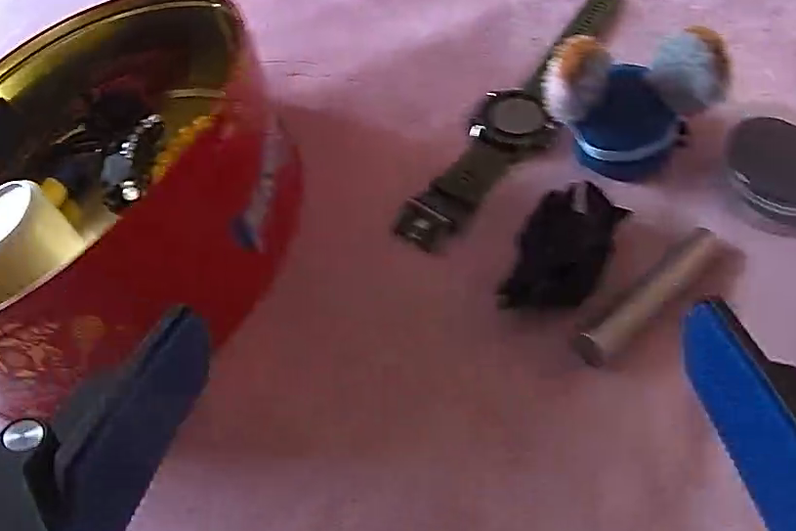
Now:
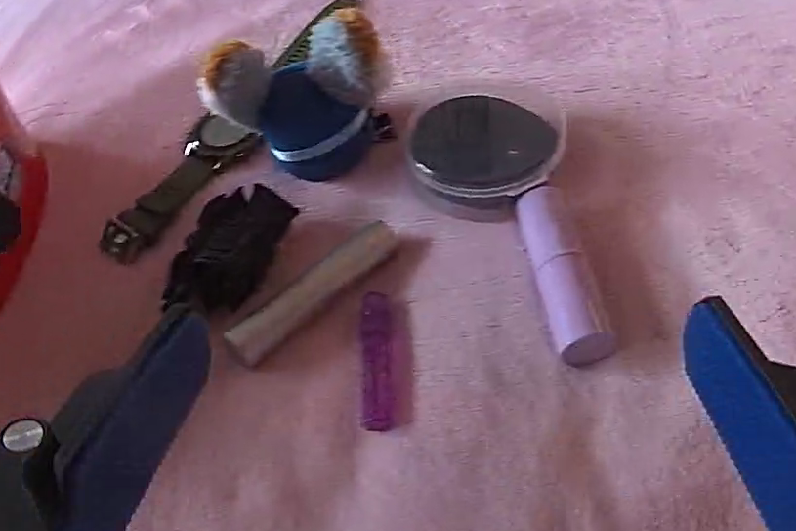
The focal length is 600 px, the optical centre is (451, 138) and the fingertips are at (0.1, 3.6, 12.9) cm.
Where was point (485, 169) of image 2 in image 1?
out of view
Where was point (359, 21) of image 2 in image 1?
[717, 41]
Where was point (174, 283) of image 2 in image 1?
[524, 279]
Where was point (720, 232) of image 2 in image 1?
out of view
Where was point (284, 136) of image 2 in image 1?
[609, 136]
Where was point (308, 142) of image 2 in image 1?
[630, 145]
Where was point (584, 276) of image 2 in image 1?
out of view
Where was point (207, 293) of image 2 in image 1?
[555, 292]
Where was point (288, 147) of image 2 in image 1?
[608, 146]
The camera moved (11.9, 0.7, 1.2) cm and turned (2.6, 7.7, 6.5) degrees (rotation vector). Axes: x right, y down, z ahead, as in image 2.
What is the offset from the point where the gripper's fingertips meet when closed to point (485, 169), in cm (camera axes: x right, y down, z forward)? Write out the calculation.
Match in image 1: out of view, so can't triangulate
Estimated depth ≈ 26.0 cm
Right of the camera = (x - centre x) × depth / focal length = (485 - 451) × 26.0 / 600 = 1.5 cm
Down from the camera = (y - centre y) × depth / focal length = (169 - 138) × 26.0 / 600 = 1.3 cm
Offset = (right, down, depth) - fingertips = (1.5, 1.3, 26.0) - (0.1, 3.6, 12.9) = (1.4, -2.3, 13.1) cm
Would the fingertips close on that exact spot? no
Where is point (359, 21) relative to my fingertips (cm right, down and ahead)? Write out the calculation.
Match in image 1: (717, 41)
Lens distortion: too large to triangulate
Estimated depth ≈ 25.2 cm
Right of the camera ≈ -3.9 cm
Down from the camera ≈ -5.1 cm
Offset = (right, down, depth) - fingertips = (-3.9, -5.1, 25.2) - (0.1, 3.6, 12.9) = (-4.0, -8.7, 12.3) cm
Would the fingertips close on that exact spot? no
